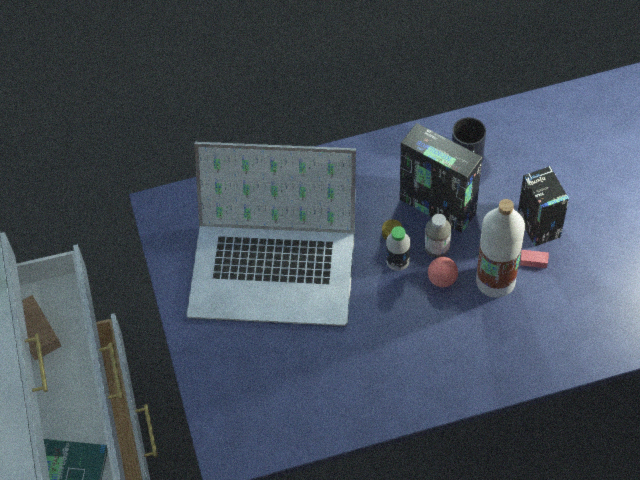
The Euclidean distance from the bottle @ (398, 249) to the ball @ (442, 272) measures 0.11 m.
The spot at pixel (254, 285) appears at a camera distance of 3.11 m.
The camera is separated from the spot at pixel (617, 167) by 3.25 m.
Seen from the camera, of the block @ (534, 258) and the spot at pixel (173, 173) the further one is the spot at pixel (173, 173).
